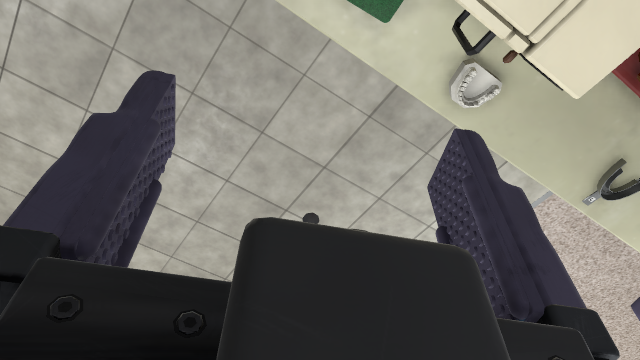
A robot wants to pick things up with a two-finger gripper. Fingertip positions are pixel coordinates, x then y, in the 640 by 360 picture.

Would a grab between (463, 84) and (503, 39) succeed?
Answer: No

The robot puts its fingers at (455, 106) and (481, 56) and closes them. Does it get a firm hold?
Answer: Yes

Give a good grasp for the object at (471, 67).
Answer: [[445, 99], [499, 69]]

